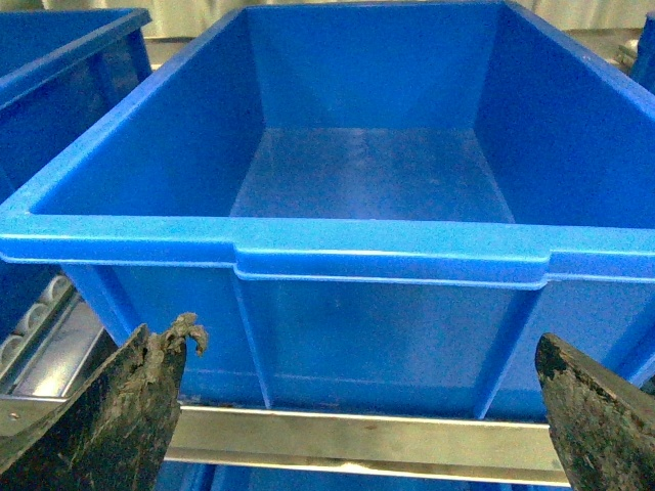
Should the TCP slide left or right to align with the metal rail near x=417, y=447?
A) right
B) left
A)
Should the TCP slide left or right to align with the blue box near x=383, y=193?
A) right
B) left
A)
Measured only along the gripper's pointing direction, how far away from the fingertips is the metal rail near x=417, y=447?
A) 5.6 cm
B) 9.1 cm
B)
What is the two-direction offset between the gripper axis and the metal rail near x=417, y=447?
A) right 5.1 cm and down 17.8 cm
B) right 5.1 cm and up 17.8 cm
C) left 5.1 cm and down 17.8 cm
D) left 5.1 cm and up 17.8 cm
A)
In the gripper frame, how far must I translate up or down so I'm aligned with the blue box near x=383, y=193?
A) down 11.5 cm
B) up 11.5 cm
A)
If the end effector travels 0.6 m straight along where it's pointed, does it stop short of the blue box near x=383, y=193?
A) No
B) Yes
A)
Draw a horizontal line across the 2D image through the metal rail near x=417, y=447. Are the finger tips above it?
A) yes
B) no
A)
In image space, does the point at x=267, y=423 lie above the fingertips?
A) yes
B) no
B)
